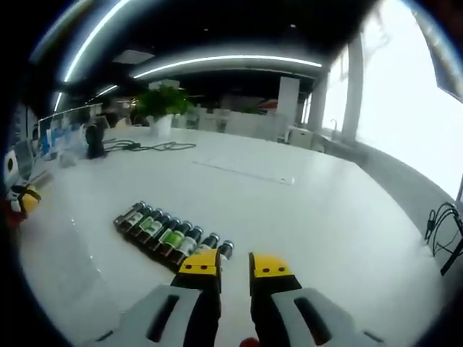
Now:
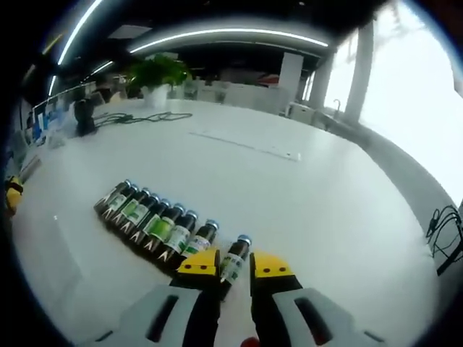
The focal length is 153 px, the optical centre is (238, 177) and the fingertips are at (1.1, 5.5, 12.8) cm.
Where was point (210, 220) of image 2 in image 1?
[213, 233]
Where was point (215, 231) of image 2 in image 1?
[217, 241]
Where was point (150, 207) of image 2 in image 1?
[164, 223]
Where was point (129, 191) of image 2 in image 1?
[145, 210]
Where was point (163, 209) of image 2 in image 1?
[174, 224]
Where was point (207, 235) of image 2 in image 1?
[211, 244]
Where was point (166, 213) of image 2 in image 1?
[177, 228]
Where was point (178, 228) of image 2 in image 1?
[187, 239]
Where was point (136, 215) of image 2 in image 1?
[152, 229]
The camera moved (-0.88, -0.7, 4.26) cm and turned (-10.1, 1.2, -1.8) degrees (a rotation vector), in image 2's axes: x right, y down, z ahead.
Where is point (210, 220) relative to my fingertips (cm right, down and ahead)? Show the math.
Match in image 1: (213, 233)
Lens distortion: too large to triangulate
Depth by eye ≈ 15.1 cm
Right of the camera ≈ -2.9 cm
Down from the camera ≈ 4.5 cm
From the fingertips = (right, down, depth) − fingertips = (-2.9, 4.5, 15.1) − (1.1, 5.5, 12.8) = (-4.0, -1.0, 2.3) cm
Is that point where the fingertips would close? no
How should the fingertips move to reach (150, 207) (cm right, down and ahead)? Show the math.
Match in image 1: (164, 223)
Lens distortion: too large to triangulate
Depth by eye ≈ 14.9 cm
Right of the camera ≈ -9.9 cm
Down from the camera ≈ 3.4 cm
From the fingertips = (right, down, depth) − fingertips = (-9.9, 3.4, 14.9) − (1.1, 5.5, 12.8) = (-11.0, -2.1, 2.1) cm
Is that point where the fingertips would close? no
